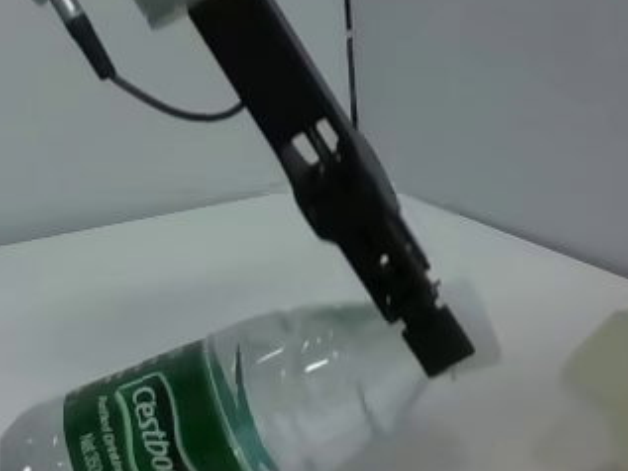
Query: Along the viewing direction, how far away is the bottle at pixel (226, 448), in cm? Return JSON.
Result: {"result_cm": 40.1}
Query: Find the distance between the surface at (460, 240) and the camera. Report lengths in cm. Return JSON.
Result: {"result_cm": 79.1}
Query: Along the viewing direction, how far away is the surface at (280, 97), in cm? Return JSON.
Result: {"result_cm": 36.6}
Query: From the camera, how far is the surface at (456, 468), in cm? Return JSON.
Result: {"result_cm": 49.6}
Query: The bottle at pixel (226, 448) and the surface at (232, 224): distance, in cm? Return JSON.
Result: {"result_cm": 46.6}
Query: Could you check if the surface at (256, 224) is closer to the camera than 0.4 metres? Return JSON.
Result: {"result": false}
